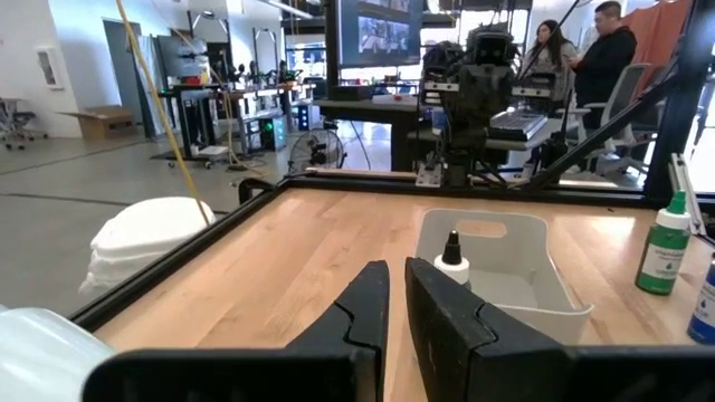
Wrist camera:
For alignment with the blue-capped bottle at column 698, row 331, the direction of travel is right.
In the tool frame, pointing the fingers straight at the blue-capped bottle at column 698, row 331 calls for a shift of 31cm to the right and 17cm down.
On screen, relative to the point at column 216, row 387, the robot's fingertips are higher.
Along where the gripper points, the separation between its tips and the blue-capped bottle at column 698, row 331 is 18cm.
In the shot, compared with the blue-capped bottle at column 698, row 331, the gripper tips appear higher.
